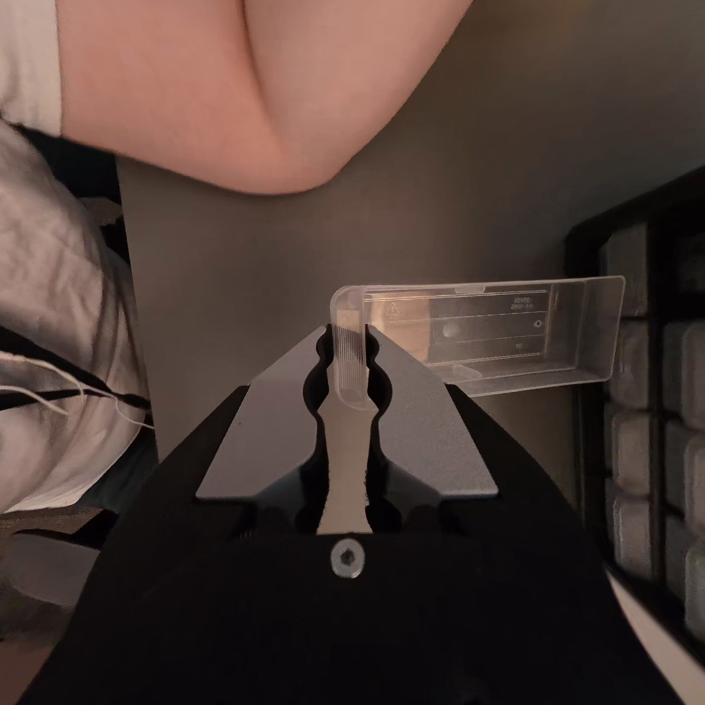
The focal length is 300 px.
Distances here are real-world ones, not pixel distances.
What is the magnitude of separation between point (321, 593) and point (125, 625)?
0.028 m

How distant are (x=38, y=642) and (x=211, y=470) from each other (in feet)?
6.174

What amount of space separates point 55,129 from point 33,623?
5.904 ft

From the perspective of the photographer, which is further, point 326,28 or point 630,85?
point 630,85

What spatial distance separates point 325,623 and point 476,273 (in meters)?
0.248

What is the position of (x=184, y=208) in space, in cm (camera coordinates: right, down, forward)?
(-14.0, -12.0, 24.7)

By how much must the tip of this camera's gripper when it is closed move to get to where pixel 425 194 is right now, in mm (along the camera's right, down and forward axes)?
(60, -114, 85)

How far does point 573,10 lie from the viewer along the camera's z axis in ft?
0.724

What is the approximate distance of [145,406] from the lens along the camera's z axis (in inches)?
12.03

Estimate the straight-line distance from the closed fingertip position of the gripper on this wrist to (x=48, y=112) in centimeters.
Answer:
20.1

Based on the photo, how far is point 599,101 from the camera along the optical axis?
8.89 inches

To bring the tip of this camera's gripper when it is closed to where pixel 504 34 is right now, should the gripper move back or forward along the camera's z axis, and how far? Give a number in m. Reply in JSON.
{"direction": "forward", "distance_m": 0.071}

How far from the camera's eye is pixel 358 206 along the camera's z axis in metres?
0.241

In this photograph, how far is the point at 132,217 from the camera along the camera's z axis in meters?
0.250

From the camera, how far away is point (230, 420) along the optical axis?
0.082 meters

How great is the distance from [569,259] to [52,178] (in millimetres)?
410

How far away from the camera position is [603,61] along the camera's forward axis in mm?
223

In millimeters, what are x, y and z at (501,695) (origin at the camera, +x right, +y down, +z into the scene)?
(19, 43, 37)

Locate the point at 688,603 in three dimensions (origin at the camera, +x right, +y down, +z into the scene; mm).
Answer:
(186, 138, 163)

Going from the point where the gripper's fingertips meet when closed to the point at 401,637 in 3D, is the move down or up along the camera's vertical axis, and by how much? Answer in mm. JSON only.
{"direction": "down", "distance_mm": 53}

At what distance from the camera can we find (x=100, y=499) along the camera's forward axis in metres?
0.403

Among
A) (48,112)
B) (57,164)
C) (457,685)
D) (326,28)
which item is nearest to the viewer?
(457,685)

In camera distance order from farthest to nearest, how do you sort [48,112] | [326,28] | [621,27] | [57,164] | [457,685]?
[57,164]
[621,27]
[48,112]
[326,28]
[457,685]

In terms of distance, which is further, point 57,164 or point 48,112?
point 57,164

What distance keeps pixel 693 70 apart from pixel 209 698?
0.415 meters

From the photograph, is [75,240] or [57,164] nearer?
[75,240]

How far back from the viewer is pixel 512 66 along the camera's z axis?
22.6cm
